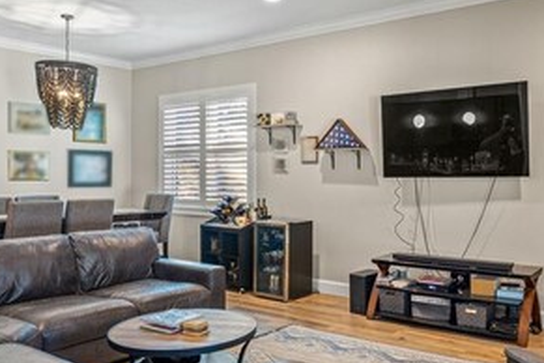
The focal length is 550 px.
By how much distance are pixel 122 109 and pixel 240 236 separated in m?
3.15

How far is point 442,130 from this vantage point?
470 centimetres

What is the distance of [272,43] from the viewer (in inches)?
248

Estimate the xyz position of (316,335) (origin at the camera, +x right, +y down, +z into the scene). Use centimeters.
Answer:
(38, 122, 436)

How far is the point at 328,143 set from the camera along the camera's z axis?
5.57m

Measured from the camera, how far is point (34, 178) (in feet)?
23.8

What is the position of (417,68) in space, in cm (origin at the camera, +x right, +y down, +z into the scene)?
(139, -107, 505)

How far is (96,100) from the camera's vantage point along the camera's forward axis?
778cm

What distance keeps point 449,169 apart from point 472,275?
96cm

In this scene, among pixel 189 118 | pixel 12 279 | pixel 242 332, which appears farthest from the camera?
pixel 189 118

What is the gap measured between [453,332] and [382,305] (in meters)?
0.67

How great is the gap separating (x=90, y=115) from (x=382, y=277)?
4770 mm

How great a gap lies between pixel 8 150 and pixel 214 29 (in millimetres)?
2918

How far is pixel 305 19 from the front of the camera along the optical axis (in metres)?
5.67

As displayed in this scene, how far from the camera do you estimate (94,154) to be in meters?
7.79

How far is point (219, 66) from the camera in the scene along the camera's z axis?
273 inches

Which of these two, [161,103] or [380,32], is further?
[161,103]

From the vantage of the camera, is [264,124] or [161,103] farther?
[161,103]

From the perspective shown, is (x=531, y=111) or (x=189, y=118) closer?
(x=531, y=111)

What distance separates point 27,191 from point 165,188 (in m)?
1.62

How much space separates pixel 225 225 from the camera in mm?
6181

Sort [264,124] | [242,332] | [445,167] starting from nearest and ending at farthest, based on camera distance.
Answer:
[242,332] → [445,167] → [264,124]

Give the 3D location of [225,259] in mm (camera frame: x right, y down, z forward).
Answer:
(-477, 861, 6245)
